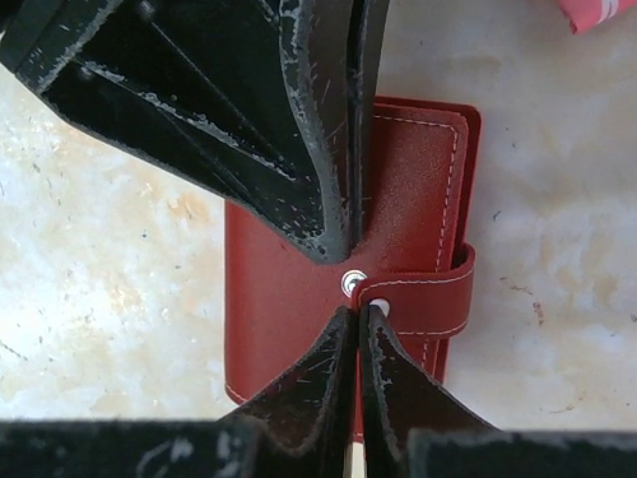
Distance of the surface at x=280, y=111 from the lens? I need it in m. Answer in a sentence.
I'd say 0.108 metres.
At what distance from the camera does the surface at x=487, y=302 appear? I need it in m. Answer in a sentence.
It's 0.176 metres away.
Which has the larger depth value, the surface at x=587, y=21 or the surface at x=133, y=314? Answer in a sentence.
The more distant is the surface at x=133, y=314.
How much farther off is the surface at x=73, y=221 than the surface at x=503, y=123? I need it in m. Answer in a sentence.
The gap is 0.060 metres.
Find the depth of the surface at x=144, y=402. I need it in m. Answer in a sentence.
The depth is 0.235 metres.
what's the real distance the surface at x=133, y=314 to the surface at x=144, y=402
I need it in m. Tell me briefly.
Roughly 0.040 metres in a straight line.
